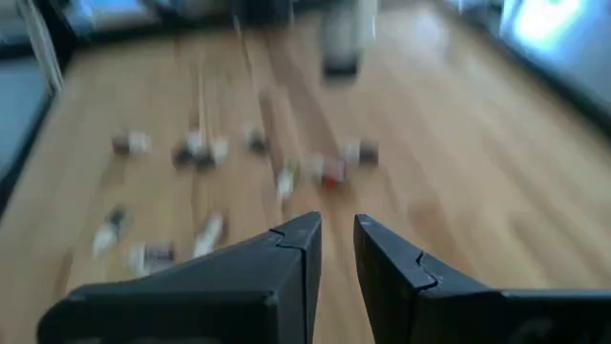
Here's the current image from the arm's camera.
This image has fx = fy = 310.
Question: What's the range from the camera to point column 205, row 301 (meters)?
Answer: Around 0.035 m.

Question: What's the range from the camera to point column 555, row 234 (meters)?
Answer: Around 0.307 m.

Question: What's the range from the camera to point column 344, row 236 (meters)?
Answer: Around 0.319 m.

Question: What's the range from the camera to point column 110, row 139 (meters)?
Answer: Around 0.428 m.

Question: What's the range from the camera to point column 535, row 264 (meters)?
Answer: Around 0.291 m.

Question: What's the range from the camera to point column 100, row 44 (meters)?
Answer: Around 0.580 m.

